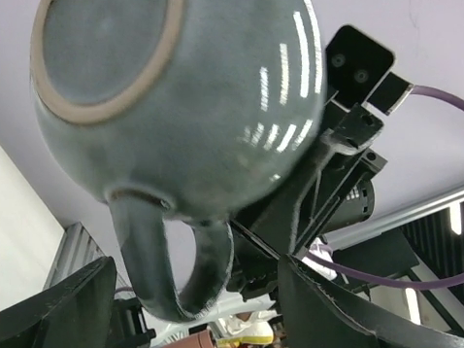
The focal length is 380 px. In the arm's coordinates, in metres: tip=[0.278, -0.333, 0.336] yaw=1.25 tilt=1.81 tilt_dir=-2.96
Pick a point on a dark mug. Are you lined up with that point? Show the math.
Dark mug: pixel (180, 88)
Going straight down, the gripper lands at: (194, 264)
Offset right in the image ≈ -0.059 m
Offset up in the image ≈ -0.040 m (as if seen from straight overhead; perspective puts the point's pixel above the landing spot)
Image right, in the arm's axes = (cos(yaw), sin(yaw)) = (cos(1.25), sin(1.25)) = (0.315, 0.949)
Image up, in the arm's axes = (-sin(yaw), cos(yaw)) = (-0.949, 0.315)
Move = offset right * image right + offset up * image up = -0.059 * (0.315, 0.949) + (-0.040) * (-0.949, 0.315) = (0.019, -0.069) m
New position = tip + move = (0.278, -0.333) + (0.019, -0.069) = (0.297, -0.402) m
Length of the move = sqrt(0.019^2 + (-0.069)^2) = 0.072 m
Lined up (within 0.02 m)? 0.072 >= 0.02, so no
